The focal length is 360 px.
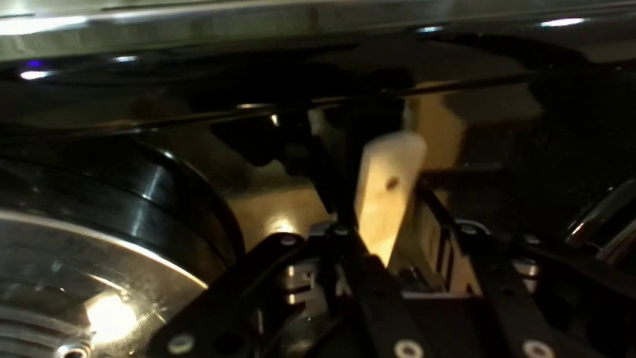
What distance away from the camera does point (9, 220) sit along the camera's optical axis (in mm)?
104

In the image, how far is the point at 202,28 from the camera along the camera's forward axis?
0.418ft

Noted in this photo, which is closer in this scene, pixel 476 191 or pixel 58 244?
pixel 58 244

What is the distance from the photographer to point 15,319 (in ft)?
0.484

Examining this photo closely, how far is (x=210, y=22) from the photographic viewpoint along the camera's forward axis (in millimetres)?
131

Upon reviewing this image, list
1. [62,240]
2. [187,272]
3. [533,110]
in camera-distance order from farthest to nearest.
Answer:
[533,110] > [187,272] > [62,240]

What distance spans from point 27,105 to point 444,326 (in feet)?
0.463

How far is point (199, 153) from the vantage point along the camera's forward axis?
150 millimetres

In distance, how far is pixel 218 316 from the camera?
3.41 inches

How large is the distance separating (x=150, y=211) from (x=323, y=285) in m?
0.072

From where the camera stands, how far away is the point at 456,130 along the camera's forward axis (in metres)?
0.167

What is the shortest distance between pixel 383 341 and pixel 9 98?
13.3cm

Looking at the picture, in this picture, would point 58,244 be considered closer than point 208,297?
No

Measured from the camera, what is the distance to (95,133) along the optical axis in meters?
0.128

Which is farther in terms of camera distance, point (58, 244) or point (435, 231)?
point (435, 231)

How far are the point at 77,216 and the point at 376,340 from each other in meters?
0.100

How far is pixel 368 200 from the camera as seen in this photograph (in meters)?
0.159

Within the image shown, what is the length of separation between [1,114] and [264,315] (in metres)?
0.107

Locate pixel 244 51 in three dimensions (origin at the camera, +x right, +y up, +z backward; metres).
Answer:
(-0.025, 0.043, -0.120)

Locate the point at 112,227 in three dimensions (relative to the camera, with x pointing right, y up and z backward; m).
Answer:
(-0.068, -0.016, -0.120)

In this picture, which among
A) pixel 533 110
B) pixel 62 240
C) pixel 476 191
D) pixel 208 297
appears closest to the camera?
pixel 208 297

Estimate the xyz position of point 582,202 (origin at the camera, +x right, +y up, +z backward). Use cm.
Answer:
(15.8, -1.3, -22.0)

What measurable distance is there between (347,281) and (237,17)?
0.340ft
